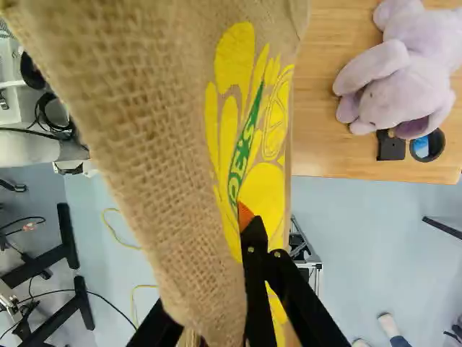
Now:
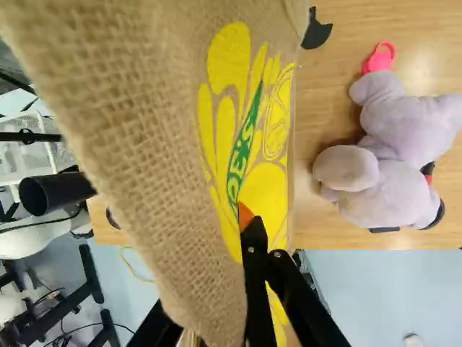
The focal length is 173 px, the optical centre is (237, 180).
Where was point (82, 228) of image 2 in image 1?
[69, 163]
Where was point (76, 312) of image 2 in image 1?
[47, 279]
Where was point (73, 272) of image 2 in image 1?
[46, 231]
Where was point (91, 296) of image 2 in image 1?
[65, 259]
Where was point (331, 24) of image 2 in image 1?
out of view
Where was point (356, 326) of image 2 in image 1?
[335, 302]
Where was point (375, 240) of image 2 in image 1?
[380, 171]
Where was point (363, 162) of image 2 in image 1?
[394, 47]
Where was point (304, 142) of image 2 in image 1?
[326, 62]
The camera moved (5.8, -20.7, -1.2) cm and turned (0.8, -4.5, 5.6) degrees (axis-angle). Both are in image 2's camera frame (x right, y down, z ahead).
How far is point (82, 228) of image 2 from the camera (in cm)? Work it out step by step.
In image 1: (69, 163)
Lens distortion: small
With the camera's turn undone = (69, 163) rotated by (-0.8, 4.5, -5.6) degrees = (93, 181)
Shift in y = 181 - 228 = -47 px
Pixels from centre = 181 - 180 = 1 px
Depth = (focal length · move down - pixels from centre · move ahead) / shift = (173 · (-20.7) - 1 · (-1.2)) / (-47) = (-3581.1 - (-1.2)) / (-47) = -3579.9 / (-47) = 76.2 cm
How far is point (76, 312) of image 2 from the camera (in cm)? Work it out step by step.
In image 1: (47, 279)
Lens distortion: too large to triangulate
Depth by eye ≈ 156.5 cm
